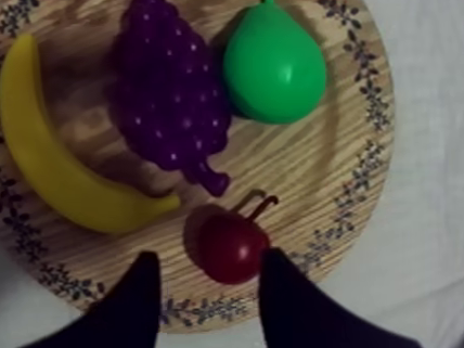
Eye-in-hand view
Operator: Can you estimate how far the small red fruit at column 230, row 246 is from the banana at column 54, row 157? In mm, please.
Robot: 126 mm
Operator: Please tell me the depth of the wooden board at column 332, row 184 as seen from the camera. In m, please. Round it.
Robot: 0.31 m
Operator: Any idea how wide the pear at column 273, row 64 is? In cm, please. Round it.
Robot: 7 cm
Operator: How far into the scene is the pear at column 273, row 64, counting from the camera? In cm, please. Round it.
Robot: 25 cm
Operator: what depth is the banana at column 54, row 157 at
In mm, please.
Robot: 251 mm
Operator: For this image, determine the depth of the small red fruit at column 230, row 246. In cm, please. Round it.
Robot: 27 cm
